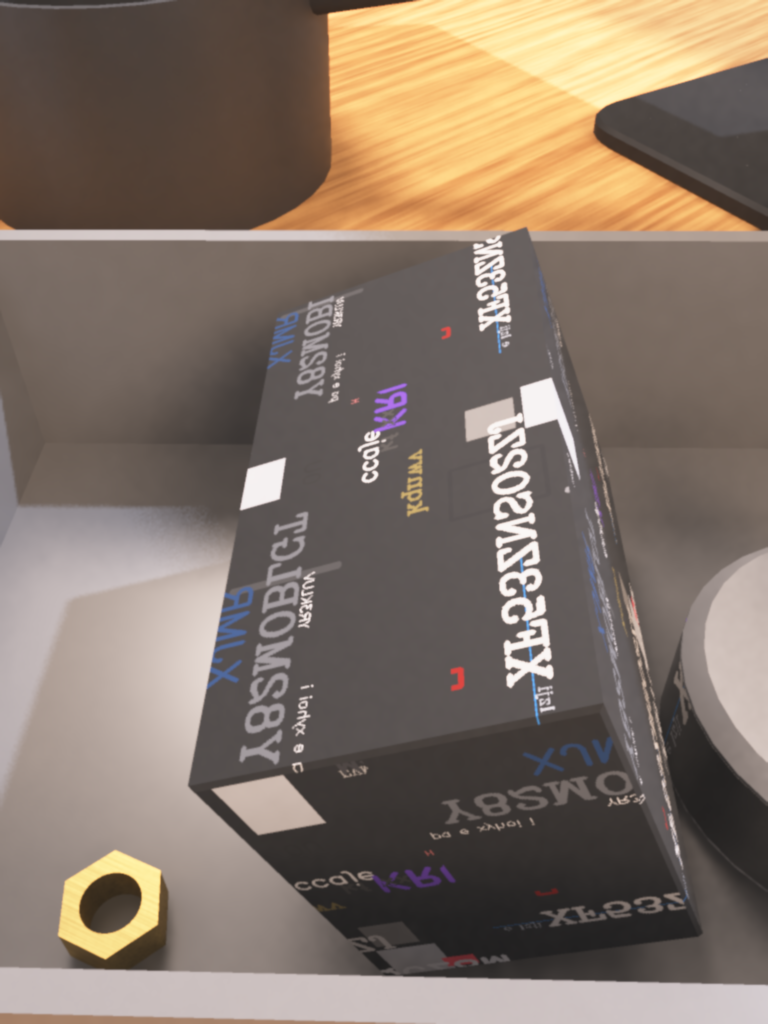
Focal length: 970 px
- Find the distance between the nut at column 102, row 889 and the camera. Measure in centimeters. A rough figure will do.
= 20
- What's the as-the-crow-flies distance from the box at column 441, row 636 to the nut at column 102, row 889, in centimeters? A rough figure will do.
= 11
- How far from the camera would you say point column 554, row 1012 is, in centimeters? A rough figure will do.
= 12
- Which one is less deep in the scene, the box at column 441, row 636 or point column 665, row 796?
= box at column 441, row 636
